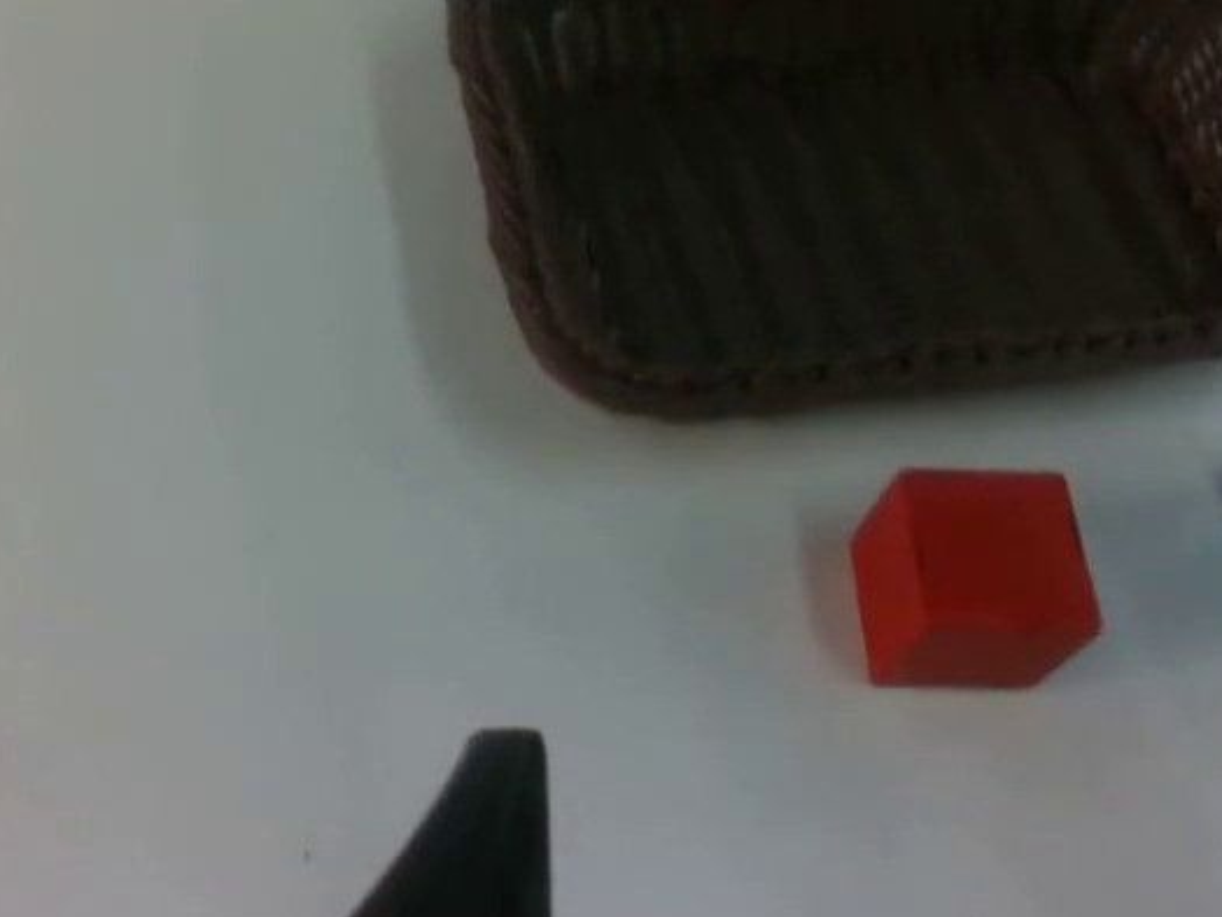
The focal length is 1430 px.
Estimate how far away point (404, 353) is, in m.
0.46
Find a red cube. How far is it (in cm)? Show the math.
Position in the image: (968, 561)
Edges: (857, 578), (1090, 578)
Size in pixels = 1090 − 857 = 233 px
Physical size ≈ 6.7 cm
Depth = focal length × physical size / size in pixels = 1430 × 6.7 / 233 = 41.1 cm
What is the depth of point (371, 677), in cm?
40.3
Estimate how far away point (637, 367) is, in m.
0.39
